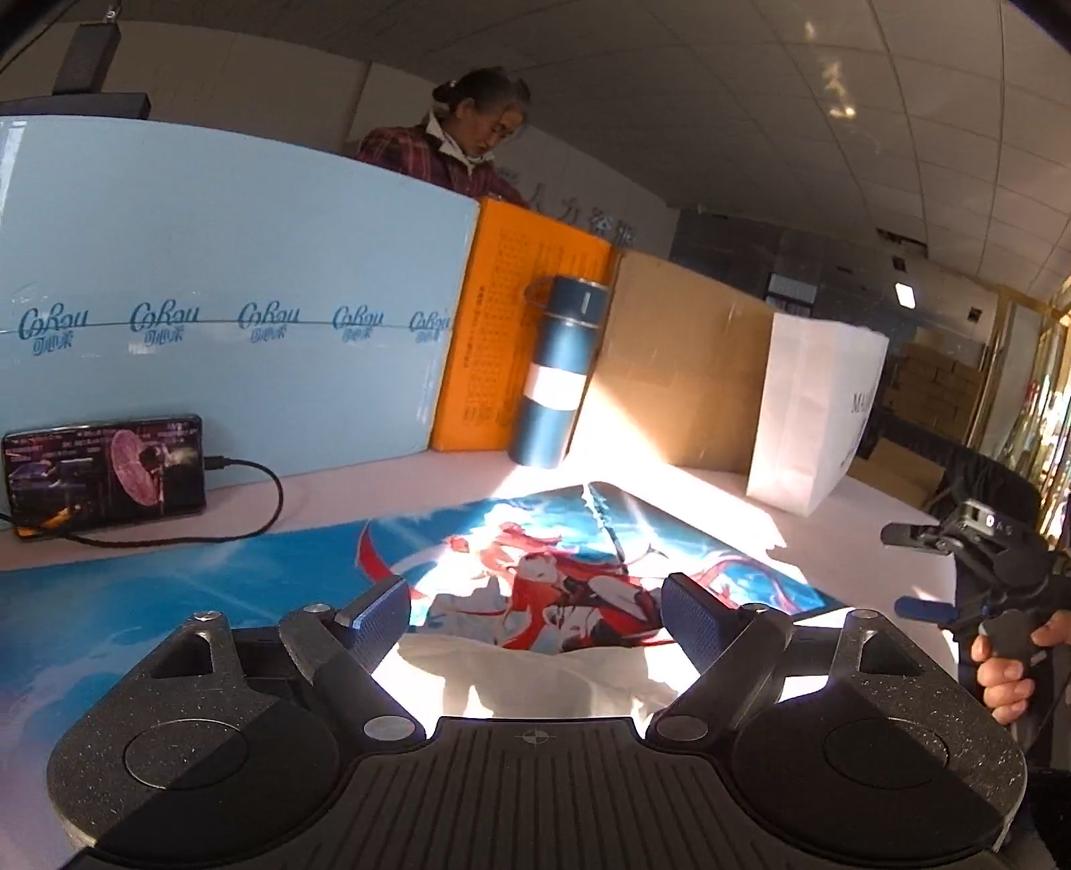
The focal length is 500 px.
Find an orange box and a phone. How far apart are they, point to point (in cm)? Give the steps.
Orange box: at (519, 245), depth ≈ 51.4 cm
Phone: at (128, 451), depth ≈ 25.4 cm
Offset across the image ≈ 34.2 cm
Depth offset = 51.4 - 25.4 = 26.0 cm
Straight-line distance = √(offset across the image² + depth offset²) = √(34.2² + 26.0²) = 43.0 cm
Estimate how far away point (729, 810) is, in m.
0.04
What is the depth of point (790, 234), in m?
4.83
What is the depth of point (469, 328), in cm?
51.7
